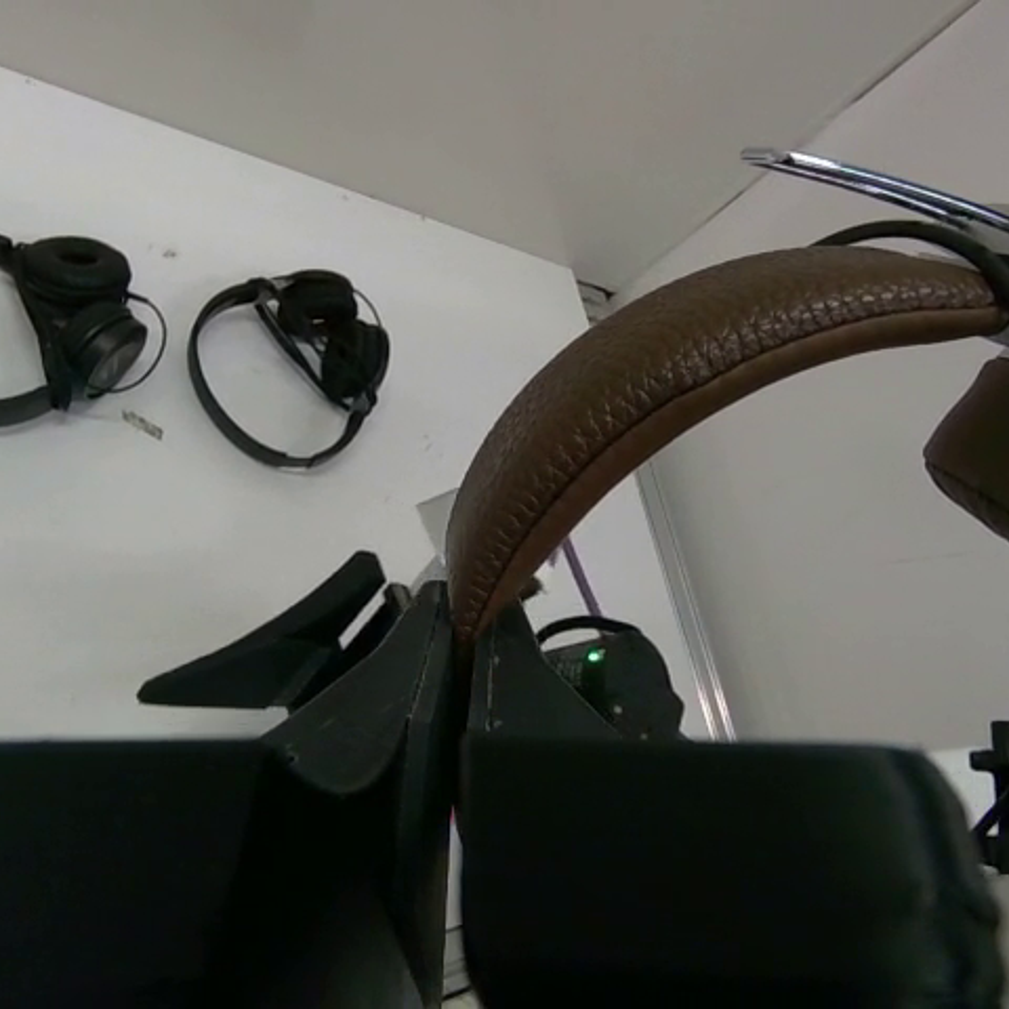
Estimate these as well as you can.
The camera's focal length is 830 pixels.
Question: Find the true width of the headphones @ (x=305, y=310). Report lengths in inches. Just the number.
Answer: 6.0

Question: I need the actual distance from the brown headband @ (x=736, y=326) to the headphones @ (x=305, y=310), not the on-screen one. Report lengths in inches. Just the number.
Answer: 24.2

